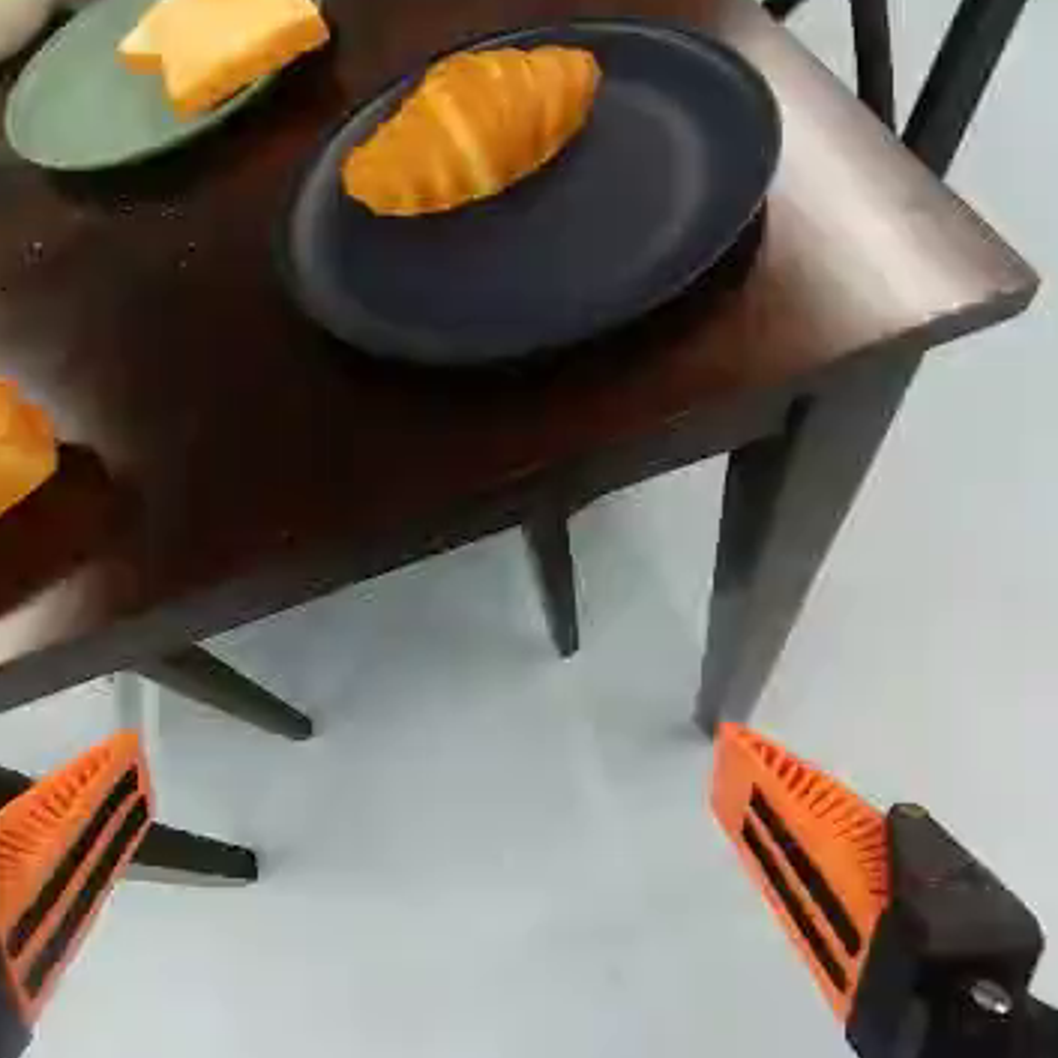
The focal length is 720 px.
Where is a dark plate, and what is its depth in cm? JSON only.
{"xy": [594, 274], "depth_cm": 33.3}
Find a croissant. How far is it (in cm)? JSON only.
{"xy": [475, 127], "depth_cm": 35.7}
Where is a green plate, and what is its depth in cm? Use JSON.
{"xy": [61, 121], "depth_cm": 53.3}
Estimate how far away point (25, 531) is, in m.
0.36
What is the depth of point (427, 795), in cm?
95.6
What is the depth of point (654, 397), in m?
0.30
